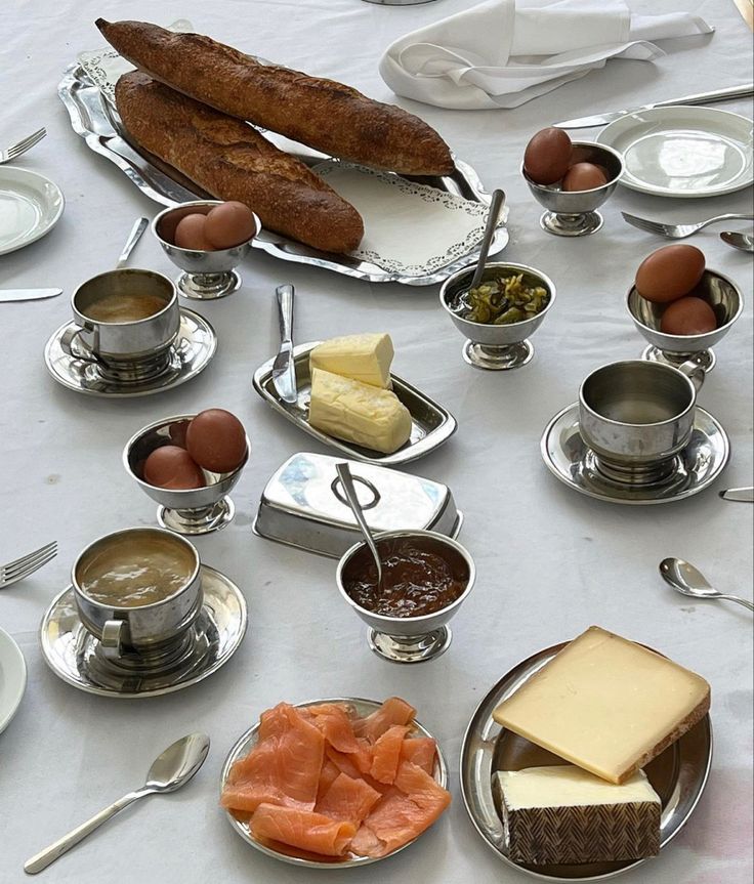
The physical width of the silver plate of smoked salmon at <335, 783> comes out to 0.14 m.
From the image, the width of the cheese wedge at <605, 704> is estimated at 0.13 m.
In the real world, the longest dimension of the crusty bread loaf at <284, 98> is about 0.35 m.
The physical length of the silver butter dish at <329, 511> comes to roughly 0.14 m.
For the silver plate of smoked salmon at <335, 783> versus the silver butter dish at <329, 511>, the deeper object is the silver butter dish.
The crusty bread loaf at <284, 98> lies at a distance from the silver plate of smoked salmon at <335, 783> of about 0.80 m.
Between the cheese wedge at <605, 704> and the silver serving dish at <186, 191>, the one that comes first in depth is the cheese wedge.
